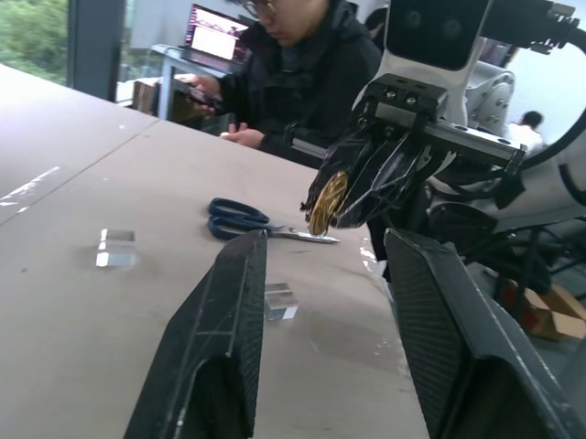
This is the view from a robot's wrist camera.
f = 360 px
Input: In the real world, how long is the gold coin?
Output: Around 1.1 inches
